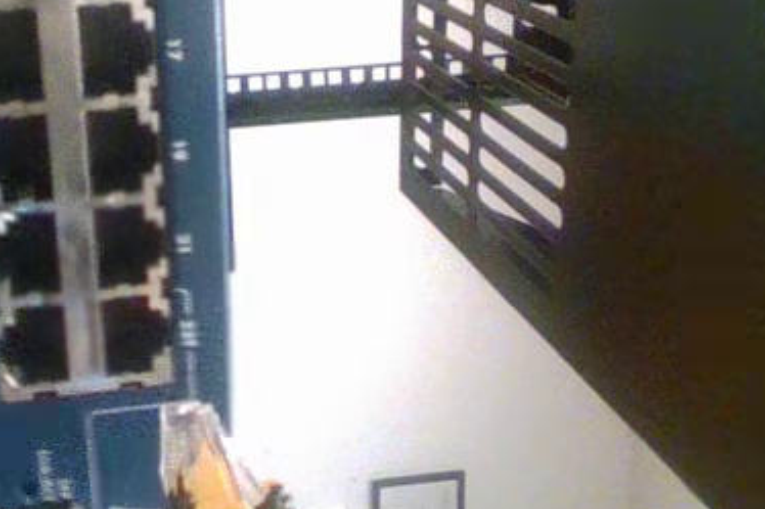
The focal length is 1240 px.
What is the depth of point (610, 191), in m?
0.410
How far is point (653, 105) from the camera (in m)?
0.375
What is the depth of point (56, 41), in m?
0.165
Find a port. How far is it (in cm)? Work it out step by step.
Position in the image: (121, 142)
Edge pixels: (121, 109), (125, 191)
Size in the image = √((125 − 121)² + (191 − 109)²) = 82 px
Real size ≈ 1.2 cm
Depth = focal length × real size / size in the image = 1240 × 1.2 / 82 = 18.1 cm
